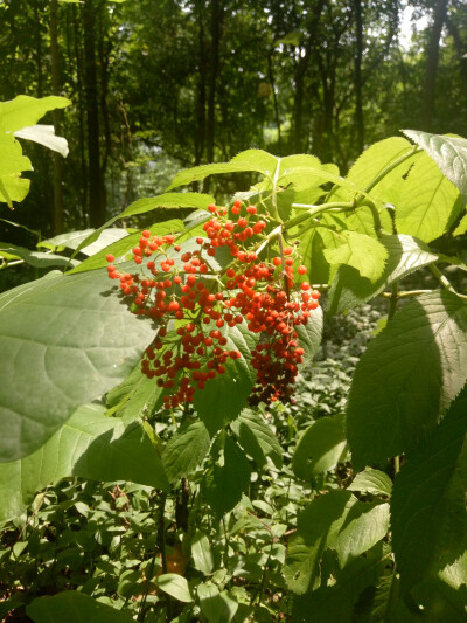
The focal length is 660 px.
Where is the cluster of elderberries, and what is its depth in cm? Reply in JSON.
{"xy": [218, 306], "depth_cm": 31.5}
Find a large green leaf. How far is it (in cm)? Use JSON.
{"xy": [151, 206], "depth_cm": 30.7}
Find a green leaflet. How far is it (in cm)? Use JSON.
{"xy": [125, 246], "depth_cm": 30.7}
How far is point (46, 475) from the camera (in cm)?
35.6
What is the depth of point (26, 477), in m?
0.357
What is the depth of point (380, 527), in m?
0.386
